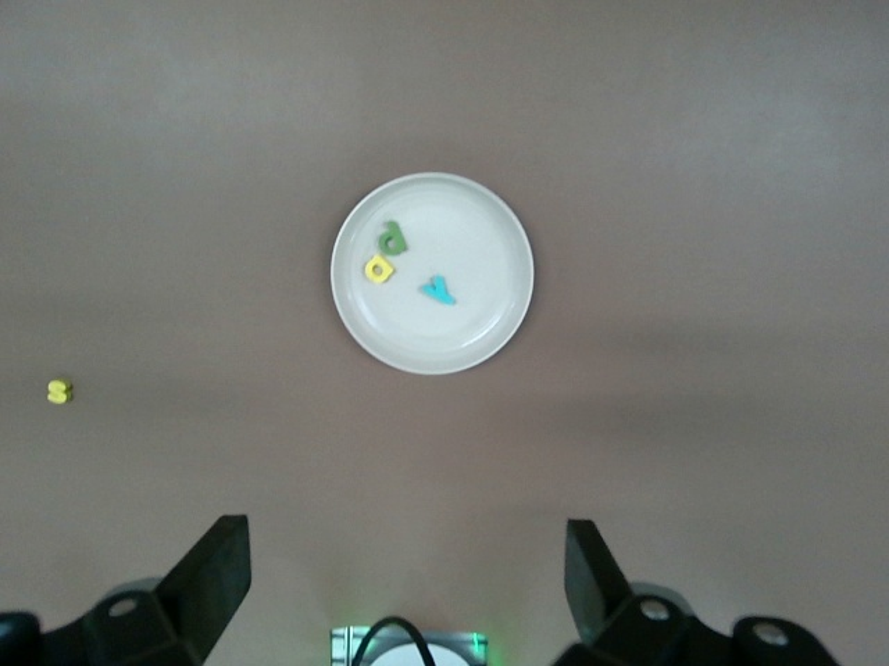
[INFO] the beige plate near 479,229 distance from viewpoint: 53.2cm
[INFO] the beige plate near 479,229 left/right of gripper: right
